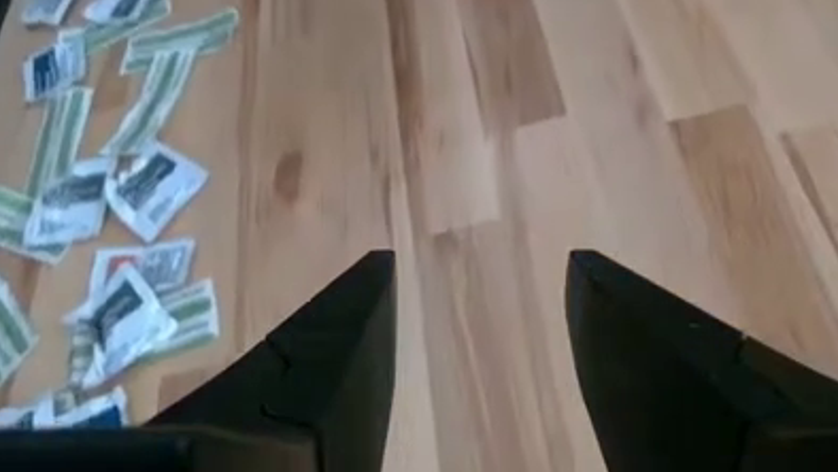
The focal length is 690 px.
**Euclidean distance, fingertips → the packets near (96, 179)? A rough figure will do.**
0.37 meters

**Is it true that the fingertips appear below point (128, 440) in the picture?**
no

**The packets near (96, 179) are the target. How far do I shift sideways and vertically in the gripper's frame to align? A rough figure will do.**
0.21 meters to the left, 0.10 meters down

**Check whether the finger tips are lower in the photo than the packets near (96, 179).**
yes

